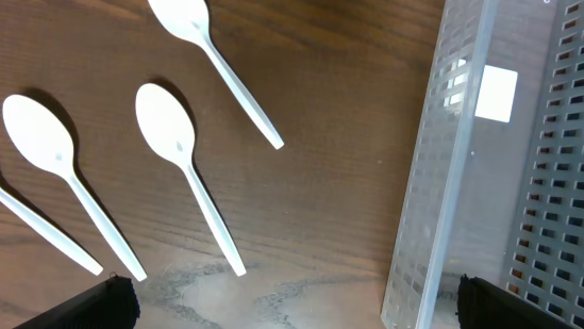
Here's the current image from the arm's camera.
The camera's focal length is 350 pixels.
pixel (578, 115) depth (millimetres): 270
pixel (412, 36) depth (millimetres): 295
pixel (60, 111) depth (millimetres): 269
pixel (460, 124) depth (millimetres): 212
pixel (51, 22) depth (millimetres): 267
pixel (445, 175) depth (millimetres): 220
